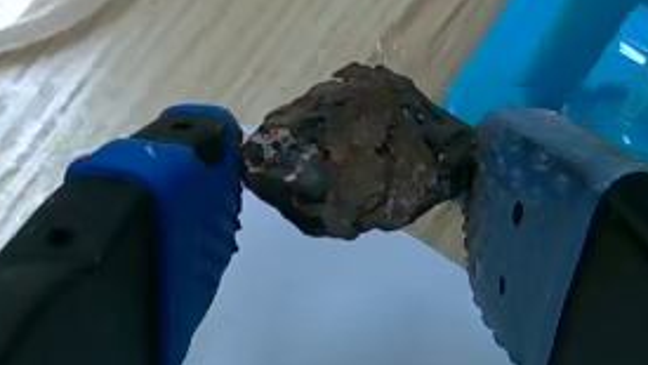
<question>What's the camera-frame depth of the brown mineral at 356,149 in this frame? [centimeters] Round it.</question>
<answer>12 centimeters.</answer>
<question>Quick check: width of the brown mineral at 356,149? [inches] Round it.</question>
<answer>1 inch.</answer>
